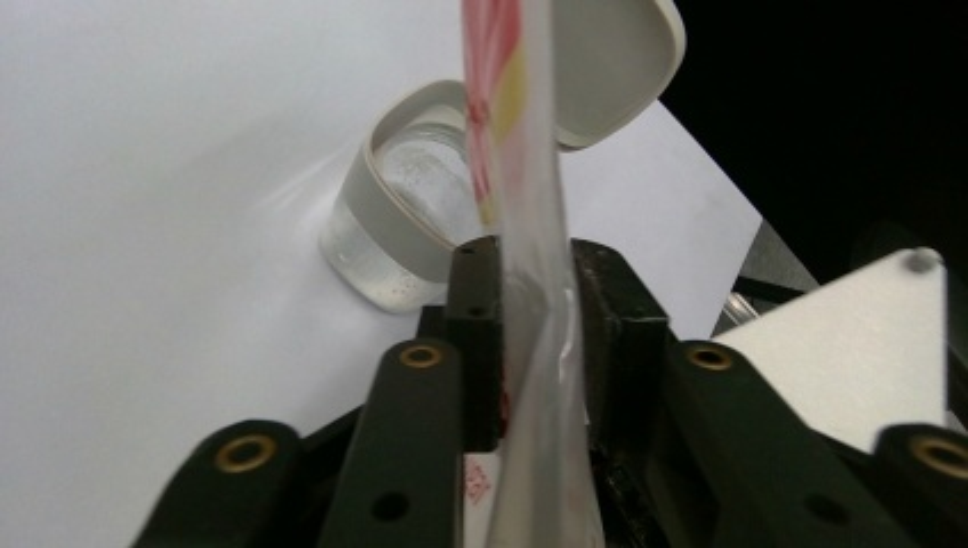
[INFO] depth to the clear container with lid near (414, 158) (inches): 9.2
